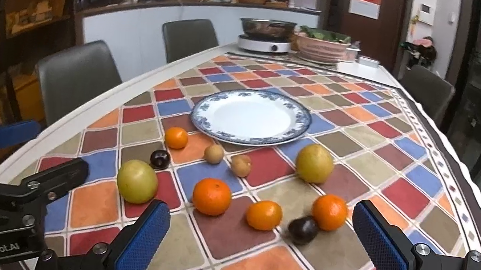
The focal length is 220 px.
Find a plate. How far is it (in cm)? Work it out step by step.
Position in the image: (251, 122)
Edges: (190, 118), (311, 118)
Apparent size = 311 − 190 = 121 px
True size ≈ 21.7 cm
Distance from the camera = focal length × true size ÷ apparent size = 220 × 21.7 ÷ 121 = 39.5 cm
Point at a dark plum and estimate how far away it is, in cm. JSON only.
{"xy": [303, 230], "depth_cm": 19.5}
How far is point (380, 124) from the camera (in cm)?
45.7
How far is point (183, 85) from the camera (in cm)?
54.1
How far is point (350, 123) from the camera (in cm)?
44.0
